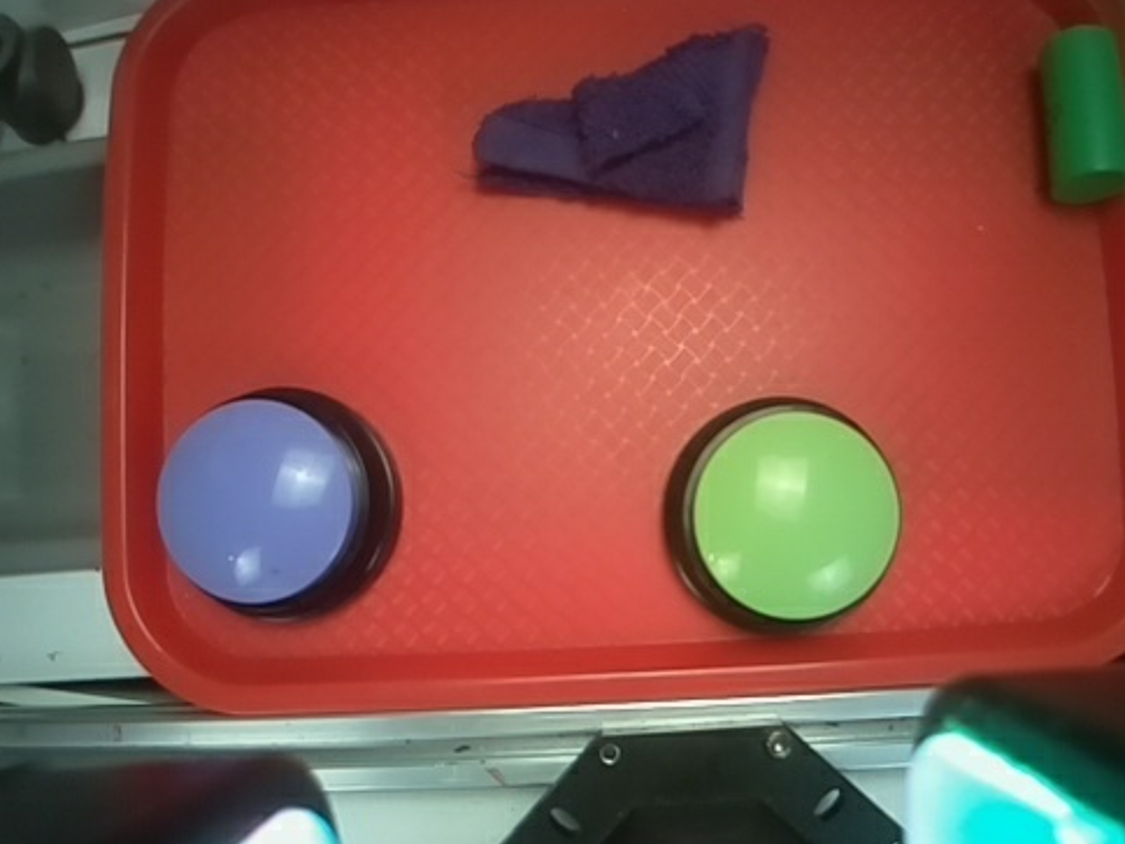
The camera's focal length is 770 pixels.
the green button at column 796, row 515 grip opening:
7.2 cm
the small green cylinder distance to camera:
28.3 cm
dist the matching blue-purple button at column 266, row 501 to the green button at column 796, row 515:
18.3 cm
